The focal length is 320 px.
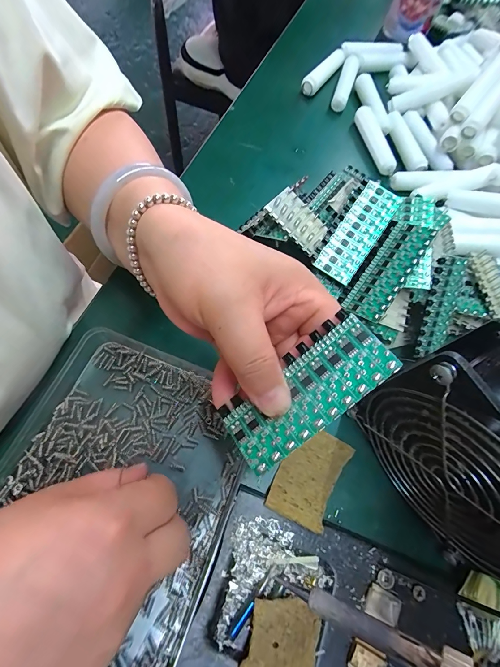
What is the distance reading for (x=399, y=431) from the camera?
0.613 ft

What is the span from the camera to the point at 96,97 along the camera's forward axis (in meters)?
0.22

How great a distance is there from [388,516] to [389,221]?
208mm

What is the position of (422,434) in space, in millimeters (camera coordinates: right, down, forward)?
(90, 53, 168)

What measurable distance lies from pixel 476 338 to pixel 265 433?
0.11 m

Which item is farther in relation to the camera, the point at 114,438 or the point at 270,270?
the point at 114,438

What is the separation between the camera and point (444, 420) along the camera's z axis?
0.15m

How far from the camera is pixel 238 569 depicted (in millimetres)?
190

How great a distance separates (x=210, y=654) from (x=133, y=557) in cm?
9.2

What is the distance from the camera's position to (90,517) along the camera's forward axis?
13.3 cm

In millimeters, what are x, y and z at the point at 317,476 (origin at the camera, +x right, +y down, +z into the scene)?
(46, 97, 218)

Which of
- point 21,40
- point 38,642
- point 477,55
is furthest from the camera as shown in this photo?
point 477,55

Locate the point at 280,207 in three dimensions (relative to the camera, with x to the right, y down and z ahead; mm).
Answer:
(25, -104, 265)

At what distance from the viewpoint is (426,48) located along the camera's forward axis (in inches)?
13.63

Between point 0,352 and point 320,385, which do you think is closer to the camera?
point 320,385

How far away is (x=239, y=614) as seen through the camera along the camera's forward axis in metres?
0.18

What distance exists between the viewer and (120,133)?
23.4 cm

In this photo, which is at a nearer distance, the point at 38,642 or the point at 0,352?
the point at 38,642

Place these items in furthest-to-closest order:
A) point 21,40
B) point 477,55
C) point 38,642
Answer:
point 477,55 > point 21,40 > point 38,642

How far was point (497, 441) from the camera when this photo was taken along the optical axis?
0.423ft

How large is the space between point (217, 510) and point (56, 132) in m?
0.27

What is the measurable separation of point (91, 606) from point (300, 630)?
11.4 cm

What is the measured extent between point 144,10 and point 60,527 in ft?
7.97
